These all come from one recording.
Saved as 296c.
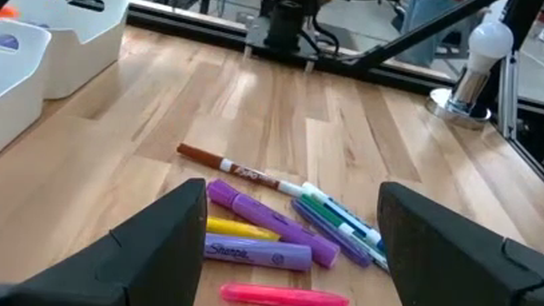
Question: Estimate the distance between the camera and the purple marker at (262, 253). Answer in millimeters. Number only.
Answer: 318

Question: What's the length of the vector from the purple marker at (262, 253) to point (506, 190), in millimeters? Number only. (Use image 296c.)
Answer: 348

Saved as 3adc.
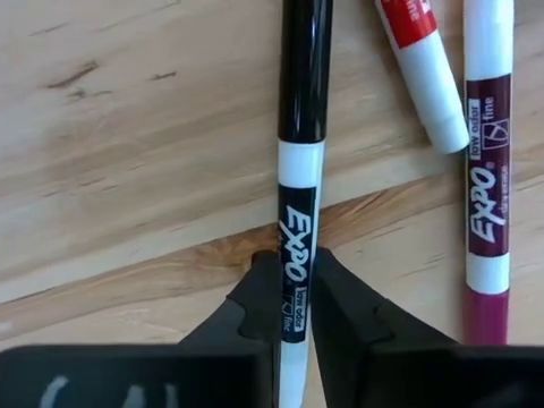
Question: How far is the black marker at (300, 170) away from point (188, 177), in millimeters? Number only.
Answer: 27

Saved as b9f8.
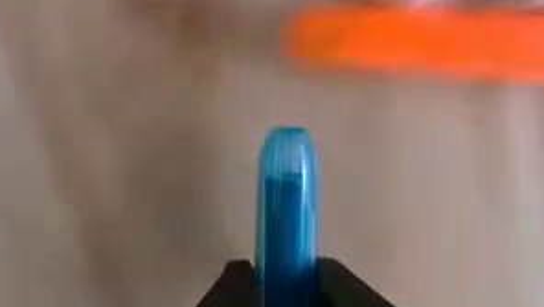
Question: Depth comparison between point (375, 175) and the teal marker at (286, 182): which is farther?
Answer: point (375, 175)

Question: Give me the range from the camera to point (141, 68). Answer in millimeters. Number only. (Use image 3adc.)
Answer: 80

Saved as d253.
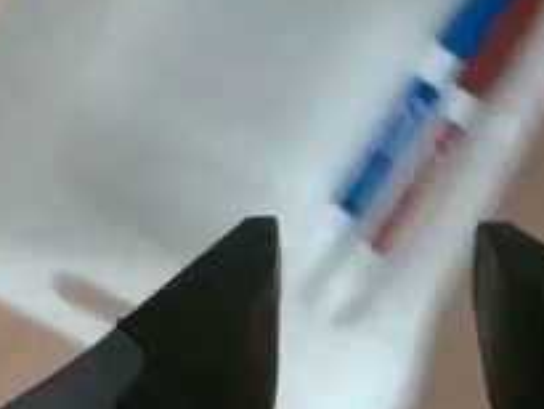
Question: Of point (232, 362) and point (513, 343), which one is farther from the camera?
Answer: point (513, 343)

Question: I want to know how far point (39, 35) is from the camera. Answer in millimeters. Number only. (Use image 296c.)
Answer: 398

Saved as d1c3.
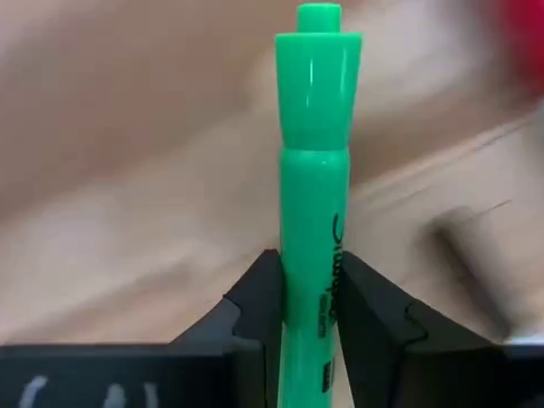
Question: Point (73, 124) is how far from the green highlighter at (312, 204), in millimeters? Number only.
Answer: 73

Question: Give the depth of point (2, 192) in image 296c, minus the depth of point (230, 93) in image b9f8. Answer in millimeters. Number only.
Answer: 209

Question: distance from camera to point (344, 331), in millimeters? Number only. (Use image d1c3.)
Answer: 86

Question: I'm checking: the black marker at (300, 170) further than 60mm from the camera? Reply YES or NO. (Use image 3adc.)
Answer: YES

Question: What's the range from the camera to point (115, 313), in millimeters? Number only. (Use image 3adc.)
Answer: 103

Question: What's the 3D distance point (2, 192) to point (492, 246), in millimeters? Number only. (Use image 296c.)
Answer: 347

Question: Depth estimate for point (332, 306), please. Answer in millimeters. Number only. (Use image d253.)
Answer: 291

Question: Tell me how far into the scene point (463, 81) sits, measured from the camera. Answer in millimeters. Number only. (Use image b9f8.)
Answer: 121

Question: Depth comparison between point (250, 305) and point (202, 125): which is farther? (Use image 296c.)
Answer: point (202, 125)

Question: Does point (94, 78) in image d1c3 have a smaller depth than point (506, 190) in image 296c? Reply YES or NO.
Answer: YES

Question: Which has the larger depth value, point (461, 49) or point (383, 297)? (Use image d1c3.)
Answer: point (461, 49)

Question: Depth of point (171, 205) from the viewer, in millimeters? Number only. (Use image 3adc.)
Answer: 93

